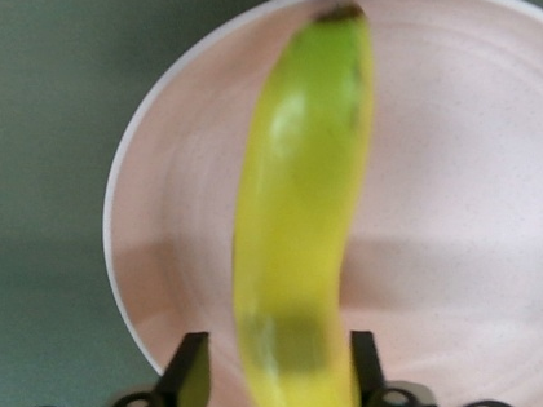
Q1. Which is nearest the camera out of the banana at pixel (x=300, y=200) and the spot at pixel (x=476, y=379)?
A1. the banana at pixel (x=300, y=200)

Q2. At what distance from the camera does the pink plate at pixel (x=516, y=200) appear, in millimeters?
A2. 172 millimeters

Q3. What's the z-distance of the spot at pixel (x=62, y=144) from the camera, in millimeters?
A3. 203 millimeters

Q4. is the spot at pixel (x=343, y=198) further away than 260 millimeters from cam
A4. no

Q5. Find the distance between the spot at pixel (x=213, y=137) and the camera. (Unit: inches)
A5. 7.2 inches

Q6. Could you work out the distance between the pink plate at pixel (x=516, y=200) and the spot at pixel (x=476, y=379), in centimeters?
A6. 8.1 centimeters

